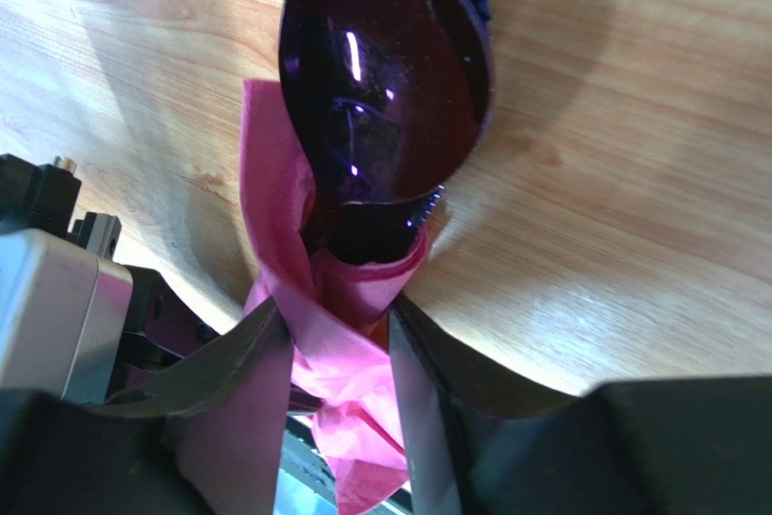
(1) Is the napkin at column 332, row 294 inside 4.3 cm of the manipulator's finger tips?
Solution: yes
